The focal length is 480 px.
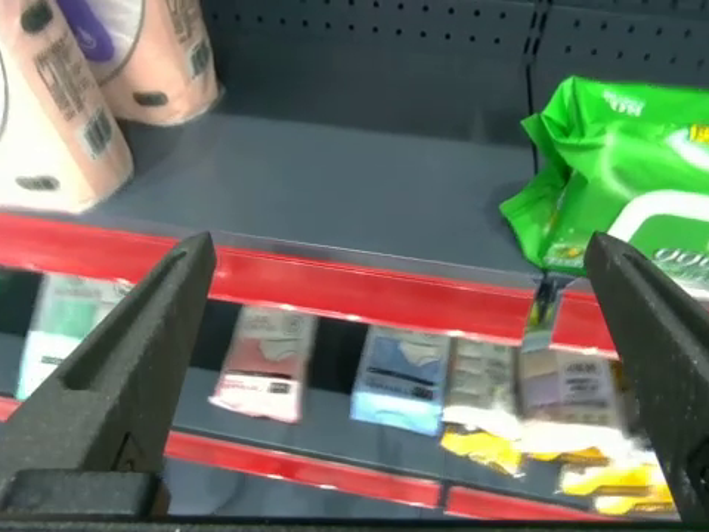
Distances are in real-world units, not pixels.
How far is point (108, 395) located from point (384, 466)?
60.3 cm

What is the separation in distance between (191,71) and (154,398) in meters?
0.351

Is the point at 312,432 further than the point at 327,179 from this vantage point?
Yes

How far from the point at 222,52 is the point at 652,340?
1.580 ft

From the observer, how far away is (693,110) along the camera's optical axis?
242 millimetres

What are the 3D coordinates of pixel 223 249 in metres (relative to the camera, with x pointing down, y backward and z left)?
(-0.011, -0.323, 0.085)

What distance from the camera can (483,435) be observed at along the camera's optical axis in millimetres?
637

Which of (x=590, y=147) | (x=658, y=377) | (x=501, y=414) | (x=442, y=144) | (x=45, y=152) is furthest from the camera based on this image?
(x=501, y=414)

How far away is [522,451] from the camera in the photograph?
24.64 inches

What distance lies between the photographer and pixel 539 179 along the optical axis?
1.003 feet

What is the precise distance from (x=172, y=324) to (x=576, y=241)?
0.235m

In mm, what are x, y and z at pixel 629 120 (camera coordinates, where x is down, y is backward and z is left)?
(-70, -235, -134)

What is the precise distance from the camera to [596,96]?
0.805ft

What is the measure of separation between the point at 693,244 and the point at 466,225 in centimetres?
13.0

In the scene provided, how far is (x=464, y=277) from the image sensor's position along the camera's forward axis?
0.994ft

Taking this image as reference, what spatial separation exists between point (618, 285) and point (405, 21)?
439mm

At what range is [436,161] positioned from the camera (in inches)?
14.77

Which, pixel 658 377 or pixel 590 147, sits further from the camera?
pixel 590 147

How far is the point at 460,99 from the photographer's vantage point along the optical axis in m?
0.435

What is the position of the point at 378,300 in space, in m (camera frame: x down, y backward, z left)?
(0.023, -0.314, -0.016)

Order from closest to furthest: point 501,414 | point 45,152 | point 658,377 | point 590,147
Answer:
1. point 658,377
2. point 590,147
3. point 45,152
4. point 501,414

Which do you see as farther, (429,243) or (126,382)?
(429,243)

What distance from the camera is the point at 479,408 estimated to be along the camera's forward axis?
0.632m
